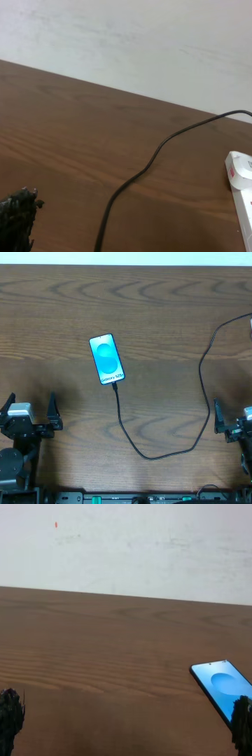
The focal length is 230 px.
### I need to know: is point (x=85, y=140) over 60 cm from the camera? (yes/no)
No

### Is point (x=127, y=38) less than 30 cm from the camera? (yes/no)
No

### Which is nearest the camera out of the socket seen at (x=248, y=203) and point (x=211, y=163)?
socket seen at (x=248, y=203)

### For this image, is point (x=198, y=214) less than 70 cm away from the camera? (yes/no)
Yes

### Tell me which of point (x=5, y=183) and point (x=100, y=136) sits nearer to the lens.
point (x=5, y=183)

